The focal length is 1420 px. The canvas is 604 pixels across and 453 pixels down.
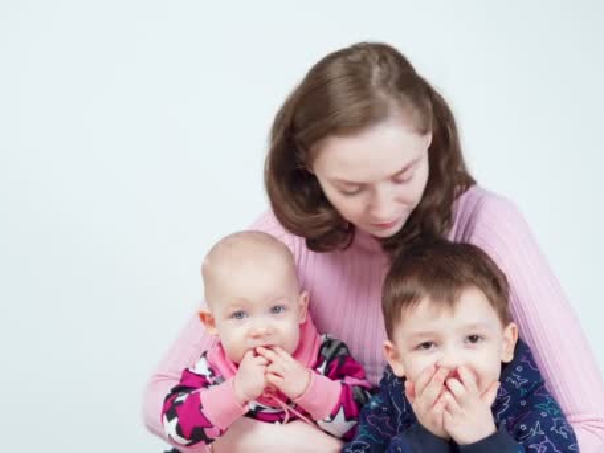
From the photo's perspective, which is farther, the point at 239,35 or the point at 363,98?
the point at 239,35

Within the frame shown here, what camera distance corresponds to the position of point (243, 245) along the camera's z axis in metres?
3.42

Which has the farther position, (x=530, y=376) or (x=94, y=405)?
(x=94, y=405)

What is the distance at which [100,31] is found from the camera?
591 cm

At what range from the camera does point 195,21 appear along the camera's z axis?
5.90 metres

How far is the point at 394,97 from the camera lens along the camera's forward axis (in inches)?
127

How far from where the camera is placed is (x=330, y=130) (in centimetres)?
321

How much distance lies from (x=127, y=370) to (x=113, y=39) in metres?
1.43

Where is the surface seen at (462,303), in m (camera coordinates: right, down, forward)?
(0.35, 0.17, 3.08)

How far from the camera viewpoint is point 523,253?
11.3ft

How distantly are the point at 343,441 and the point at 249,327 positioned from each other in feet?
1.29

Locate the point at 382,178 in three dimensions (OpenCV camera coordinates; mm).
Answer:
(180, -108, 3187)

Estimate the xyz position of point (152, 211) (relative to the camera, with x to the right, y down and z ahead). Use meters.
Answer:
(-0.59, -0.06, 5.68)

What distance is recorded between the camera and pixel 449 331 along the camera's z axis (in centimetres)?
306

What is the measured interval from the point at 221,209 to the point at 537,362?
2459 mm

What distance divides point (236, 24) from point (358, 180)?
280cm

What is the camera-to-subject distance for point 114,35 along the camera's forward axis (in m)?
5.90

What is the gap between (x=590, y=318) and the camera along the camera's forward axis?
5.33 meters

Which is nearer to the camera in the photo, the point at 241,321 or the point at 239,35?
the point at 241,321

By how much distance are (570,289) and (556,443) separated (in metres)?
2.34

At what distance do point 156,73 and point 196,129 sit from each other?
291 millimetres
